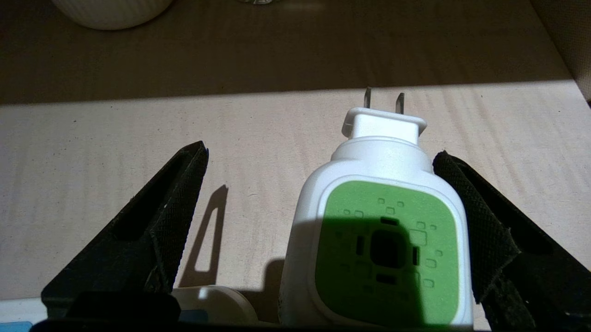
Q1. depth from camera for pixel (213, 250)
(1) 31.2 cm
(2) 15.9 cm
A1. 2

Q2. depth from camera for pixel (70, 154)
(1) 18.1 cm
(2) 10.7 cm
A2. 1

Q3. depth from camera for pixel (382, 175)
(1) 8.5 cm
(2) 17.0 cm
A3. 1

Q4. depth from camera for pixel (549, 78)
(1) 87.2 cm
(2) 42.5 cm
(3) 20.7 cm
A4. 3

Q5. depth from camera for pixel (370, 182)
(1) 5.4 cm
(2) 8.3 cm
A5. 2

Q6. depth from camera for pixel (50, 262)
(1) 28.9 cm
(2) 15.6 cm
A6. 2

